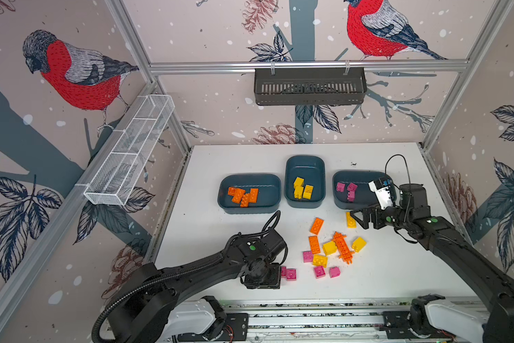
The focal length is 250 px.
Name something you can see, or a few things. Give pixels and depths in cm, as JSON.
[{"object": "yellow lego upright", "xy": [308, 189], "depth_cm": 105.8}, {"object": "pink lego", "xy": [352, 187], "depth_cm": 106.4}, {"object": "yellow lego", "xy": [318, 260], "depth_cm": 87.1}, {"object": "yellow square lego", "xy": [329, 248], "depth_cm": 89.3}, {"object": "yellow square lego", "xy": [358, 244], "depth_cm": 89.9}, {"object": "orange long lego", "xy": [317, 223], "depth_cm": 96.8}]
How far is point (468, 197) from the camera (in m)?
0.986
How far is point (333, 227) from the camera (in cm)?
94.9
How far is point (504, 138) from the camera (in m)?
0.796
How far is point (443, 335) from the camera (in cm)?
72.7
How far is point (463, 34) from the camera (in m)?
0.899
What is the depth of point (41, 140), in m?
0.583
